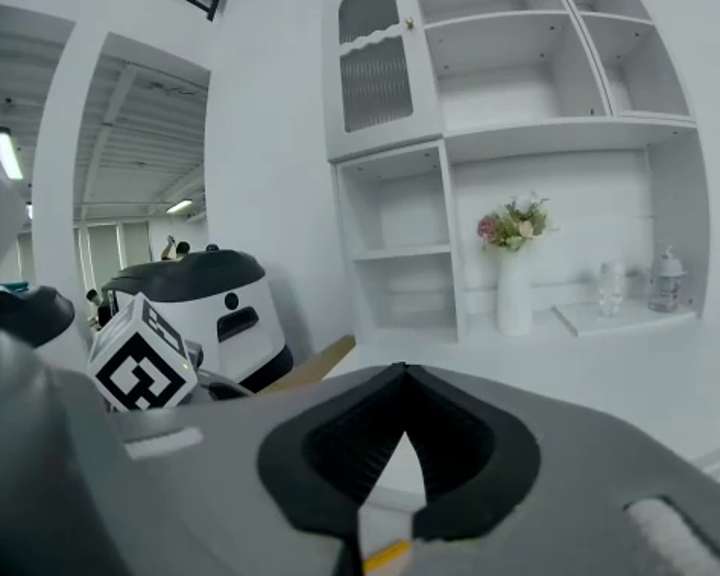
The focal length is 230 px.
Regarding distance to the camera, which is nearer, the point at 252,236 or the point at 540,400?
the point at 540,400

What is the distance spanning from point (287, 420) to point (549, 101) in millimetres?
890

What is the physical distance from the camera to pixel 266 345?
2.709ft

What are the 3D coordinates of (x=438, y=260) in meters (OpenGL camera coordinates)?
(0.251, 0.086, -0.708)

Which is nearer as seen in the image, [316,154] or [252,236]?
[316,154]

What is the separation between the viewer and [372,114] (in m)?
0.446

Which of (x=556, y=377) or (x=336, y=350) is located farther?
(x=336, y=350)

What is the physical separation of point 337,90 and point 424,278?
0.618m

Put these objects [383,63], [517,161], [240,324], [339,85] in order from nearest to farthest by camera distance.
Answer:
[383,63] < [339,85] < [517,161] < [240,324]

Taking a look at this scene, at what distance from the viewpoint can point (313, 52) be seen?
0.706 meters

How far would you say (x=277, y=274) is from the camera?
1.086 metres

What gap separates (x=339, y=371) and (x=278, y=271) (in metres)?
0.690

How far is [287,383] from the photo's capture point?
2.100ft

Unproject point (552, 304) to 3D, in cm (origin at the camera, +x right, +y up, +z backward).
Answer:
(58.5, -7.1, -56.2)

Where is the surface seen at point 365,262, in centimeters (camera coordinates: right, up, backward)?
(1.4, 7.3, -65.2)

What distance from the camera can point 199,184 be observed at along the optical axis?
13.345 feet

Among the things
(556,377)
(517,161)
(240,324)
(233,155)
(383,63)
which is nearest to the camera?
(556,377)

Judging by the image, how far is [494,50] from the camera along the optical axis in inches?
14.39

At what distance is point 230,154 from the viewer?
1.085 meters

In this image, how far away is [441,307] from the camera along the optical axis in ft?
2.422

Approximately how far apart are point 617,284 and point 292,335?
4.126 feet

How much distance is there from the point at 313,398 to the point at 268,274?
1128 mm

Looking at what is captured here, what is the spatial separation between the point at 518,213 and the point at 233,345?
2.861 ft
